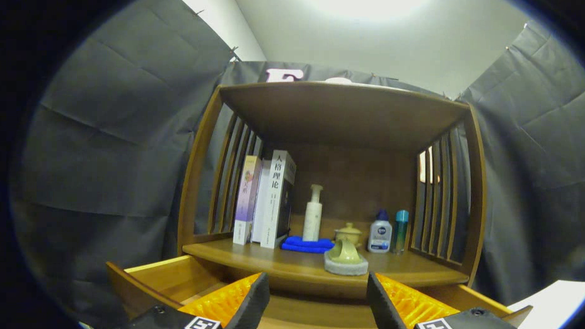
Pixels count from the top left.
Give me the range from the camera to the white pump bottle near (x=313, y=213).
approximately 538 millimeters
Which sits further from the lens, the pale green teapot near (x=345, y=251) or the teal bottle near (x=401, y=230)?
the teal bottle
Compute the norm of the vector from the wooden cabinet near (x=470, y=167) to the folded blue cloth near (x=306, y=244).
approximately 417 millimeters
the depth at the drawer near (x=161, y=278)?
approximately 234 millimeters
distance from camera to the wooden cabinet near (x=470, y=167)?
approximately 289 millimeters
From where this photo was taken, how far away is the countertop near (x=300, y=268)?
approximately 314 millimeters
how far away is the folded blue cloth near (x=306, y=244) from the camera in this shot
approximately 458 millimeters
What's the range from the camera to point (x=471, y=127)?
approximately 295 millimeters
